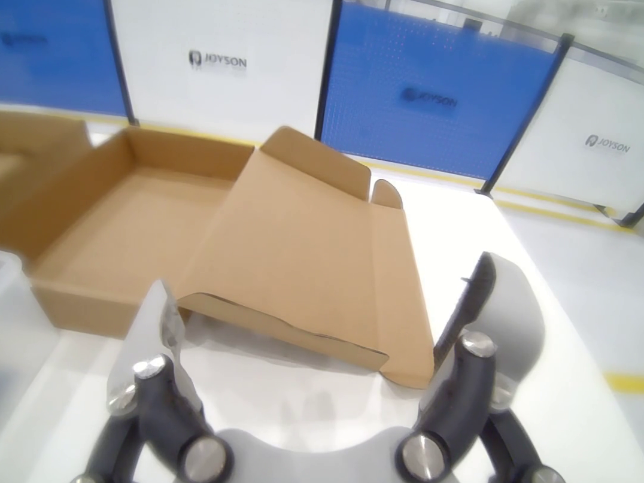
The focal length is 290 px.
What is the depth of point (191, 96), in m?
2.148
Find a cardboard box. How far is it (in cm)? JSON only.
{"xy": [274, 240], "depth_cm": 33.0}
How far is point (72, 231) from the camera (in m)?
0.365
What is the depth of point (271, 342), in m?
0.297
